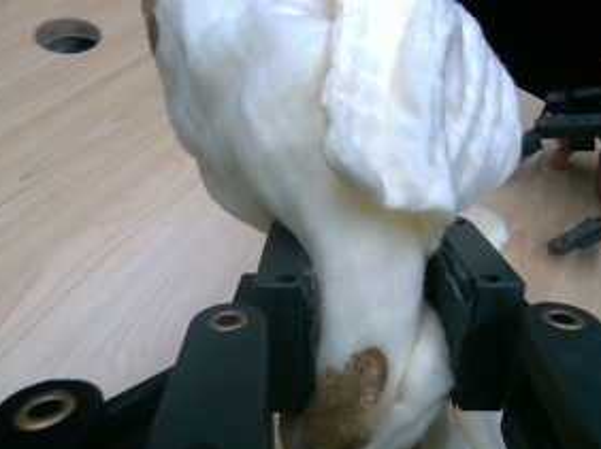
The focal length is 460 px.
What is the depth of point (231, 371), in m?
0.06
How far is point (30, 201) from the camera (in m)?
0.29
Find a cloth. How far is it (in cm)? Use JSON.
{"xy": [342, 103], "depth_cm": 8.1}
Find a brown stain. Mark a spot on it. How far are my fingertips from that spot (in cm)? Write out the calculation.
Where the fingertips would meet: at (376, 263), depth ~ 11.2 cm
Brown stain: at (327, 430), depth ~ 8.5 cm
Forward = object depth - fingertip depth = 8.5 - 11.2 = -2.7 cm
Right of the fingertips ~ -1.1 cm
Down from the fingertips ~ 3.0 cm
Distance = sqrt(forward**2 + right**2 + down**2) = sqrt((-2.7)**2 + (-1.1)**2 + 3.0**2) = 4.2 cm
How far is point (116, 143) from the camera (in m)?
0.33
